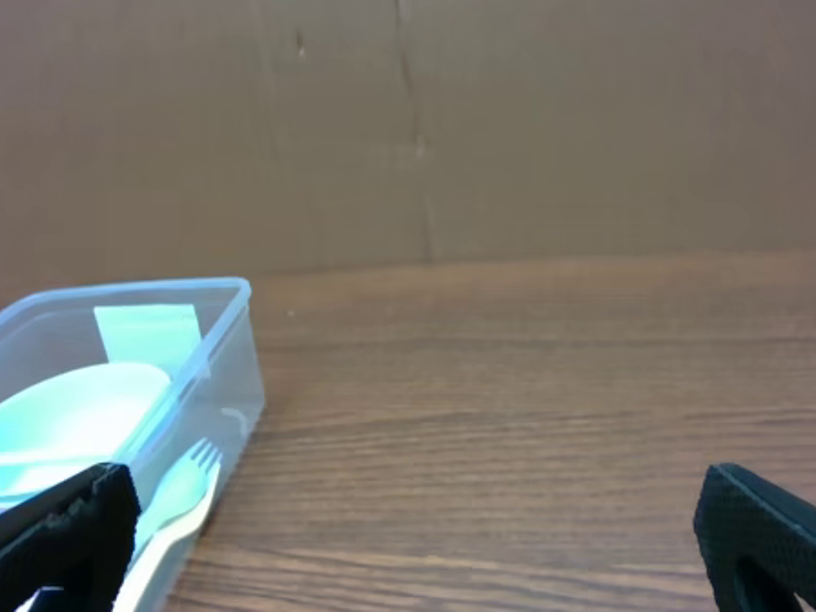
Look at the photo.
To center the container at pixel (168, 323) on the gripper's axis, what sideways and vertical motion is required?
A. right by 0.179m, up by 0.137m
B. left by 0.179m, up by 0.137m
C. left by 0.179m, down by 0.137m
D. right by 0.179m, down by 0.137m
C.

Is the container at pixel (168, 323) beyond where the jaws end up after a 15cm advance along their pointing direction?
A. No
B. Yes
B.

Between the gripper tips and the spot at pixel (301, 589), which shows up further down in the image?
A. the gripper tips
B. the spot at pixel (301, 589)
B.

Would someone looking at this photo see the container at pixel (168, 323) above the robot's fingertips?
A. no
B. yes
B.

